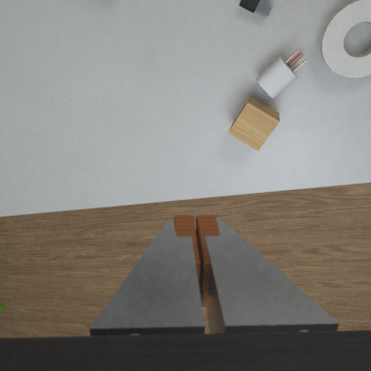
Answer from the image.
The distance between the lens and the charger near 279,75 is 13.0 in.
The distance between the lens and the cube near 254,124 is 13.7 in.
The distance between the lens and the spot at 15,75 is 17.4 in.
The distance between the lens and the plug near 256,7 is 12.7 in.
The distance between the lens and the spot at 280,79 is 13.1 in.
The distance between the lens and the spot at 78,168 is 19.2 in.
